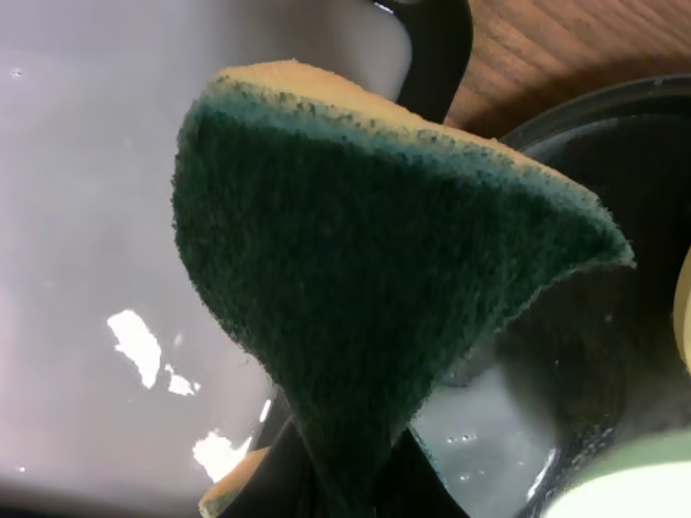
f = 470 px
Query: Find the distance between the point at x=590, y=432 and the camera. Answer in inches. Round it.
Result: 11
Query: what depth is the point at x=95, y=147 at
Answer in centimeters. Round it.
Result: 18
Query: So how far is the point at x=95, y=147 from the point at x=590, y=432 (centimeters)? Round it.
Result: 29
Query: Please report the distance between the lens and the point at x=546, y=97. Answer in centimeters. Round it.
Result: 22
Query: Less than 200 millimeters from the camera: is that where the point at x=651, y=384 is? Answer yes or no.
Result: no
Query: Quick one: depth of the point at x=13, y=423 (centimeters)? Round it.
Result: 19
